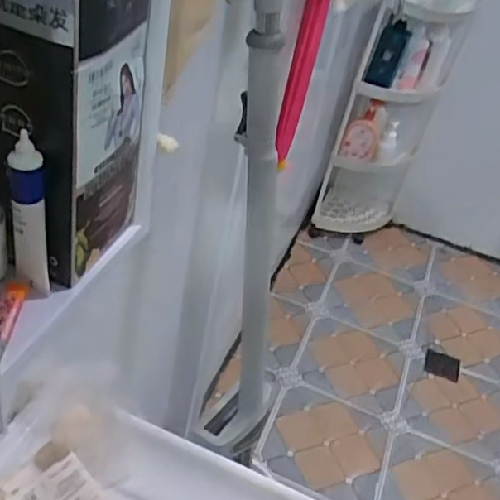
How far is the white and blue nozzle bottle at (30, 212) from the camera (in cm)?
36.5
